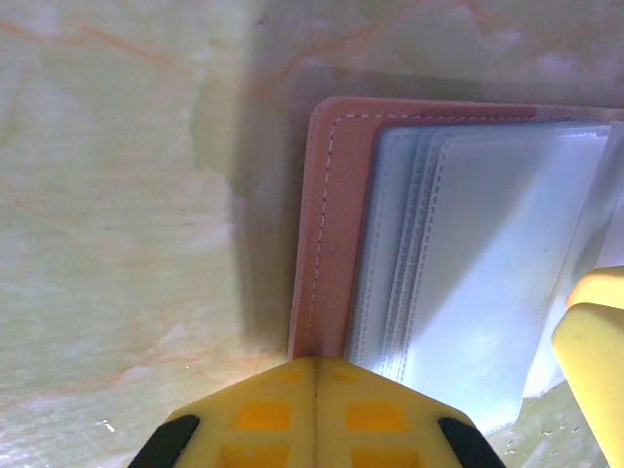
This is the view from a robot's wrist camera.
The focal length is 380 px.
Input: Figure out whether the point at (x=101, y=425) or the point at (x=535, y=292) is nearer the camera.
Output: The point at (x=101, y=425).
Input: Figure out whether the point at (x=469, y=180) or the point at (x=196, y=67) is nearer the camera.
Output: The point at (x=196, y=67).
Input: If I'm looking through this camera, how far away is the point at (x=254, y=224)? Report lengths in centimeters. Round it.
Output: 7 centimeters.
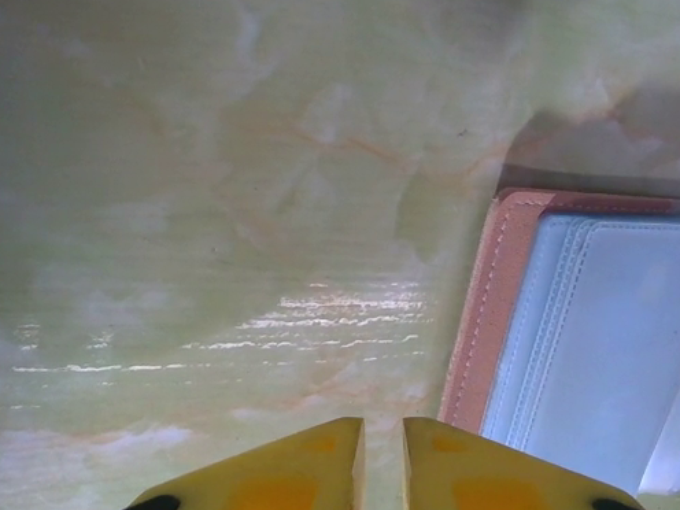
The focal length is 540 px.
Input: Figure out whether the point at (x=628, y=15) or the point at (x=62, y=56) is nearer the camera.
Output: The point at (x=62, y=56).
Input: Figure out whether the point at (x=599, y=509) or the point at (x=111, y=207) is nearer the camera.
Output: The point at (x=599, y=509).
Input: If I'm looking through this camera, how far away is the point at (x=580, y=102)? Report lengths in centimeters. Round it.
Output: 12 centimeters.
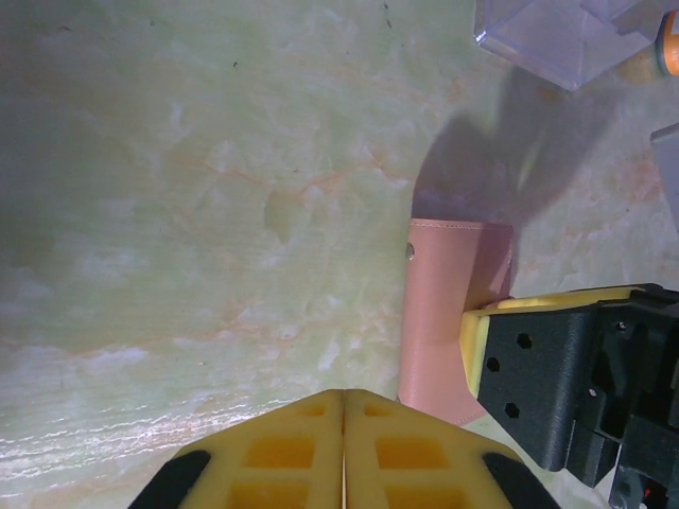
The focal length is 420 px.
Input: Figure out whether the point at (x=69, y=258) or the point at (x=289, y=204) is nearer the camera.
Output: The point at (x=69, y=258).
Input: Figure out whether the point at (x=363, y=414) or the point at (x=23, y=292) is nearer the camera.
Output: The point at (x=363, y=414).
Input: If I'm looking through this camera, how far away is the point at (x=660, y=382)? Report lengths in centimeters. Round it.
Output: 12 centimeters.
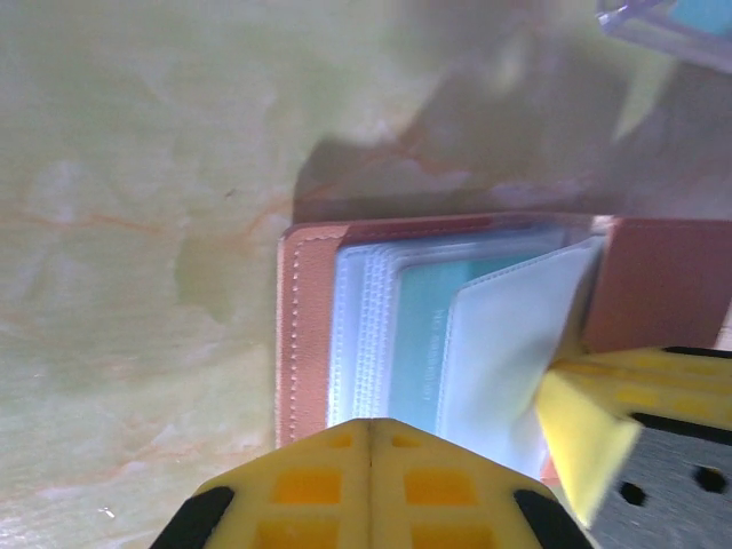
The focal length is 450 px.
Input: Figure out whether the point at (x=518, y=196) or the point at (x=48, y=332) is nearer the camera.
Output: The point at (x=48, y=332).
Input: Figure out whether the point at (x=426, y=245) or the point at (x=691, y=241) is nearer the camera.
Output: The point at (x=426, y=245).
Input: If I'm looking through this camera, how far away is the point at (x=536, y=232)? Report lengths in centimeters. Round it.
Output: 13 centimeters.
